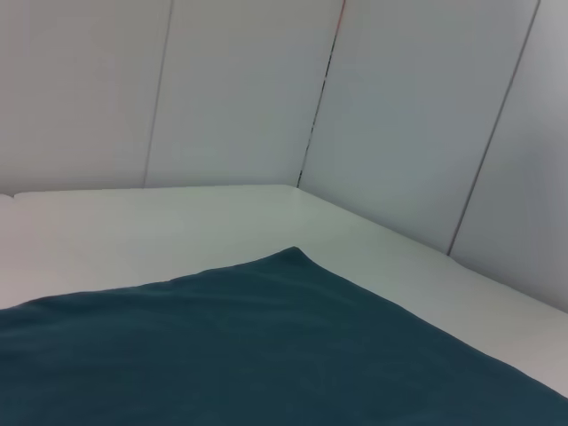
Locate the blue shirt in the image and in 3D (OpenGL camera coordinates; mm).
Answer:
(267, 356), at (-20, -131, -495)

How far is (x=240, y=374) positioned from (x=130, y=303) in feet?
0.453

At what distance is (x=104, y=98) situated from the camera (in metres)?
0.830

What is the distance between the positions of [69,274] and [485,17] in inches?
29.96

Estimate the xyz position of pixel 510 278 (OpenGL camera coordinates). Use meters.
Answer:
(0.366, -0.106, -0.898)

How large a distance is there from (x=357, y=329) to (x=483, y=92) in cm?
53.1

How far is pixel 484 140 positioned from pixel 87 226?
2.128 feet

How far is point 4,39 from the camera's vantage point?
27.65 inches

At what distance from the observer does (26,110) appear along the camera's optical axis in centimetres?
75.8

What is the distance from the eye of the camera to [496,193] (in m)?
0.913

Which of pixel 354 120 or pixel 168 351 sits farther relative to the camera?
pixel 354 120

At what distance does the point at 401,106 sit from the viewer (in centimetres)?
102.8

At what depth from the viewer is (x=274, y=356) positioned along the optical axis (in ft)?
1.635

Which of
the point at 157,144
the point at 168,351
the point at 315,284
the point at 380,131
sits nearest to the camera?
the point at 168,351

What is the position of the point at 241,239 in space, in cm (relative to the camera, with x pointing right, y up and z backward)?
(-7.1, -3.7, -79.2)

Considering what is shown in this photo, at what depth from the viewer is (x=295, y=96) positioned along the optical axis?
1108mm

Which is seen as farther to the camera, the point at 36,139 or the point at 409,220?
the point at 409,220

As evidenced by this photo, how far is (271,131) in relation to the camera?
1.105 meters
